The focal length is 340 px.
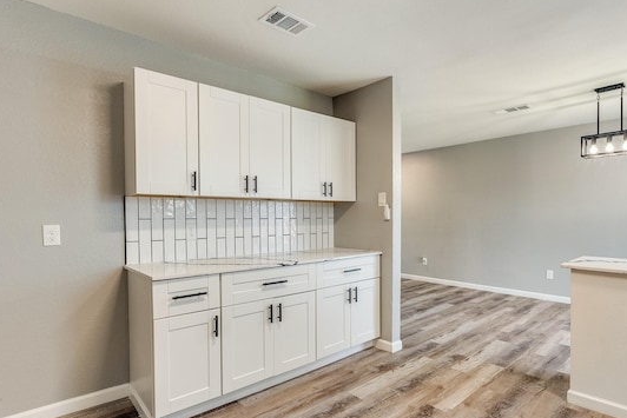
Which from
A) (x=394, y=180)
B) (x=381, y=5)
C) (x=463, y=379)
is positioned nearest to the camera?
(x=381, y=5)

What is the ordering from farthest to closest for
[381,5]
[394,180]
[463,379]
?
[394,180], [463,379], [381,5]

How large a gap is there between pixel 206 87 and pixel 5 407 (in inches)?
92.2

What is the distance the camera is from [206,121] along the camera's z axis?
2.55m

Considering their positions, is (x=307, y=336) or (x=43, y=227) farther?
(x=307, y=336)

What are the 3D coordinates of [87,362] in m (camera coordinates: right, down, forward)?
(-1.49, 1.02, 2.33)

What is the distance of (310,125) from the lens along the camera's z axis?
10.4 feet

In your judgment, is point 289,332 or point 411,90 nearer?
point 289,332

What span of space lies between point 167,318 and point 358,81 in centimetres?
260

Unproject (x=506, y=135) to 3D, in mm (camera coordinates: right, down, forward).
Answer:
(3030, -1137, 5289)

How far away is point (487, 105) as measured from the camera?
3.89 m

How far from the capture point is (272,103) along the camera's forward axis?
291 cm

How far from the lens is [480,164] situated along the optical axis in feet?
18.4

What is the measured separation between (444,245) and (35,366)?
5.64 metres

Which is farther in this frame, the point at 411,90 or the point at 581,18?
the point at 411,90

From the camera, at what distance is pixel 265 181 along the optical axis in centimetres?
286

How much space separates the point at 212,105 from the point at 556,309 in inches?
192

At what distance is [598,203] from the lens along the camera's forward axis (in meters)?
4.41

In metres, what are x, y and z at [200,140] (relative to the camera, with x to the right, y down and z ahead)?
(-0.79, -0.48, 2.52)

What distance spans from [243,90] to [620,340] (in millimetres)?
3315

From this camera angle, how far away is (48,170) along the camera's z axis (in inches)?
89.0

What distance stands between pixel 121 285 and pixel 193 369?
32.0 inches

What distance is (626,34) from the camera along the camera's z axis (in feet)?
7.70
